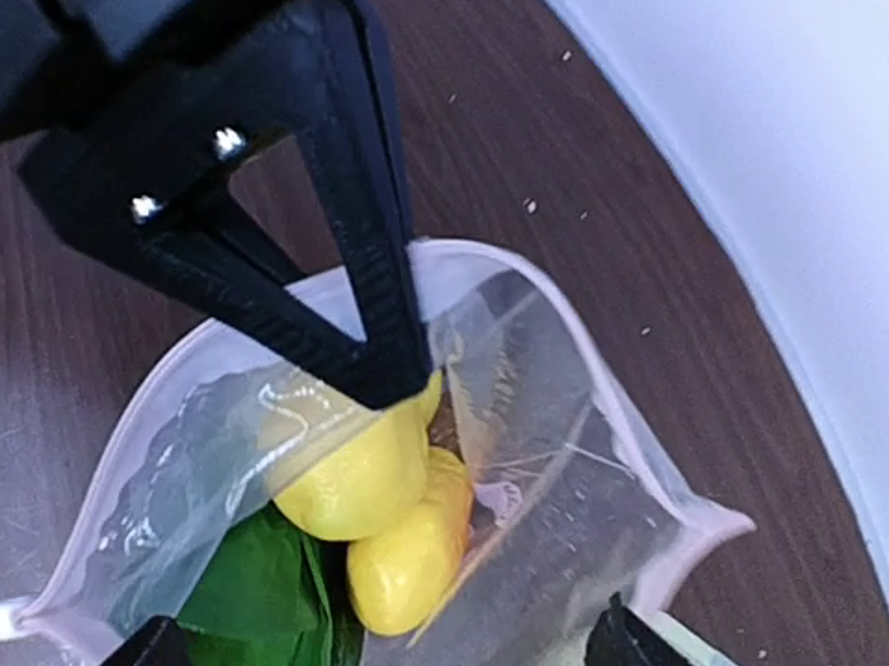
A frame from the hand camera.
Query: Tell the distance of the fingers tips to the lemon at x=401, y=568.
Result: About 16.0cm.
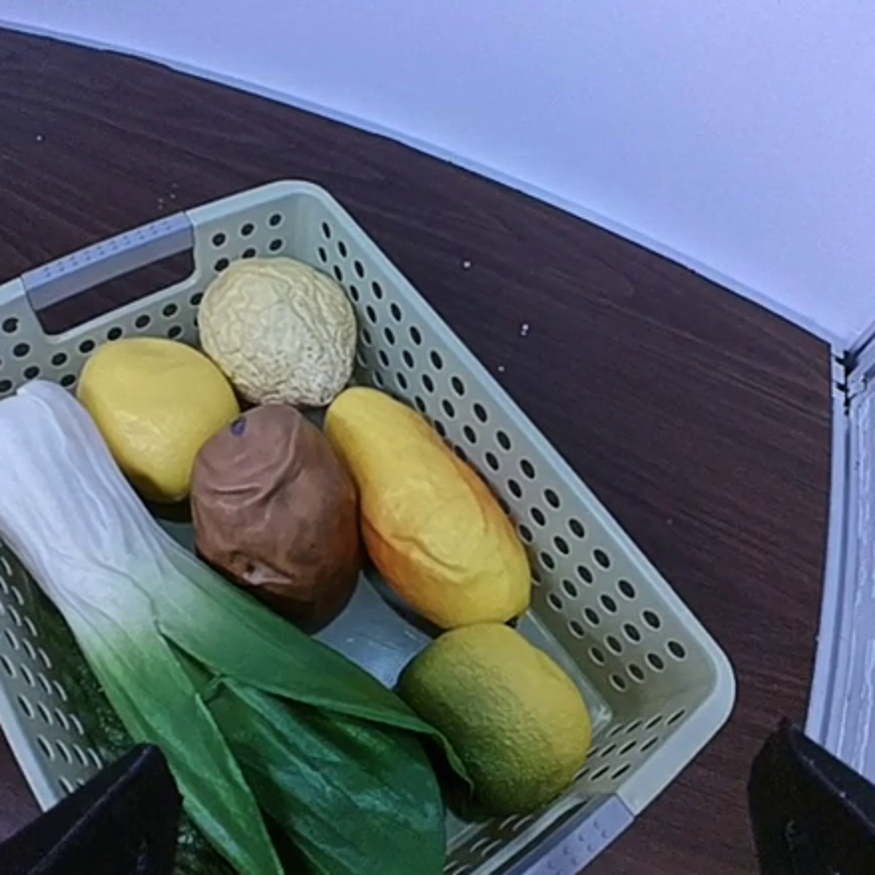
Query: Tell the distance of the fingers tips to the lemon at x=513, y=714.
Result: About 11.6cm.
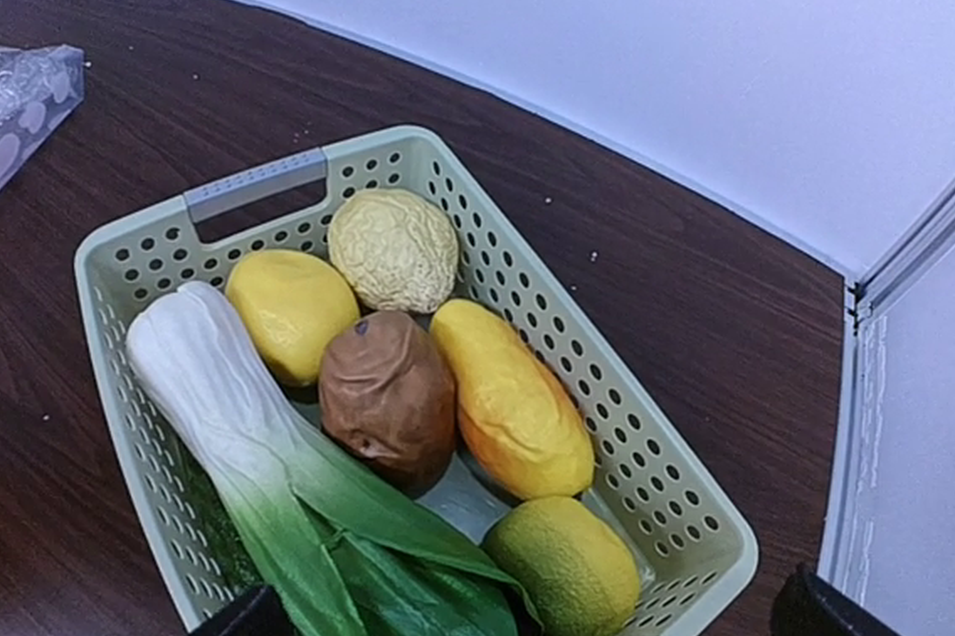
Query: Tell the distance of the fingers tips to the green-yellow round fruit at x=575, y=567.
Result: About 12.5cm.
